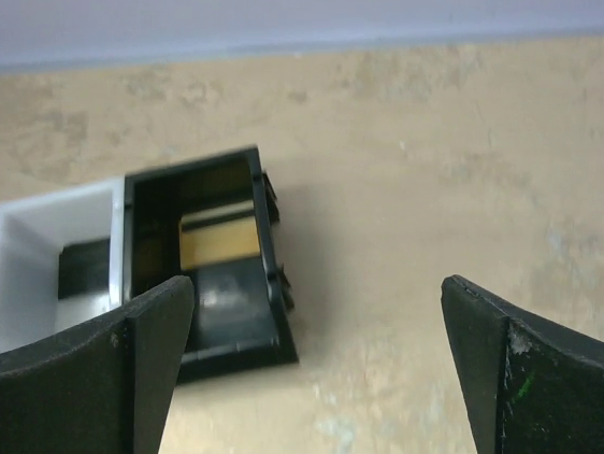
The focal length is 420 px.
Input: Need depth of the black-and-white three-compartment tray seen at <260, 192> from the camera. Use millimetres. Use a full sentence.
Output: The black-and-white three-compartment tray seen at <260, 192> has a depth from the camera of 352 mm.
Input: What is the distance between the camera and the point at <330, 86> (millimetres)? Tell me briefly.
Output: The point at <330, 86> sits 490 mm from the camera.
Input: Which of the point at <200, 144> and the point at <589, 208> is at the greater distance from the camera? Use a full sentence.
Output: In terms of distance to the camera, between the point at <200, 144> and the point at <589, 208> the larger belongs to the point at <200, 144>.
